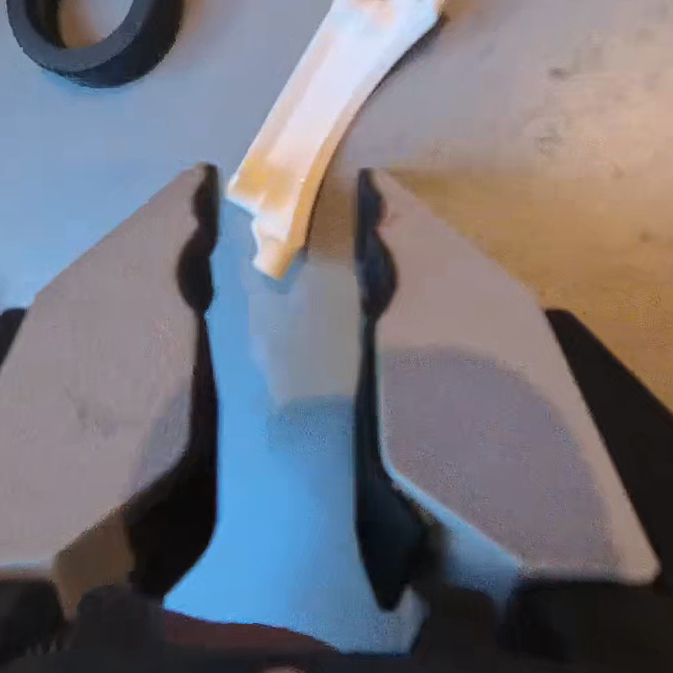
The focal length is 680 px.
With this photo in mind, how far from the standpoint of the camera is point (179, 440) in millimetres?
77

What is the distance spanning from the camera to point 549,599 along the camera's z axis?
0.067m

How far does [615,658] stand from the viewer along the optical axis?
6.3cm

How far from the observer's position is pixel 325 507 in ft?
0.524

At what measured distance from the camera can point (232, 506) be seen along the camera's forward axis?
16.4 centimetres

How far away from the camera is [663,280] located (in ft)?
0.464

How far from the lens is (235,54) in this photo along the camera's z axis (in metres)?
0.157

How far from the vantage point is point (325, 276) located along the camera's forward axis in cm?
15.6

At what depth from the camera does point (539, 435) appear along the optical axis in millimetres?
80
